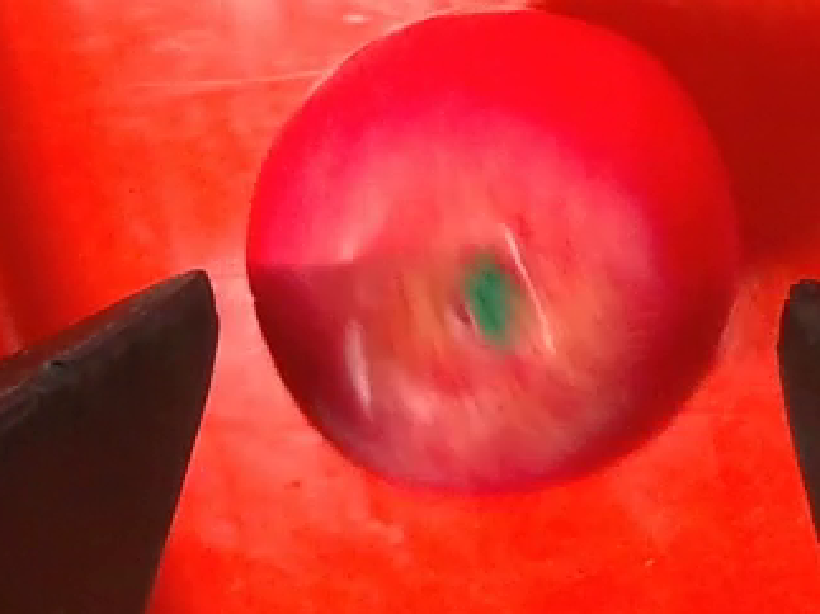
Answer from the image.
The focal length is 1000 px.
Could a parallel gripper set to 3 centimetres close around the red fruit?
A. No
B. Yes
A.
Looking at this photo, what's the depth of the red fruit?
A. 21.3 centimetres
B. 13.3 centimetres
B.
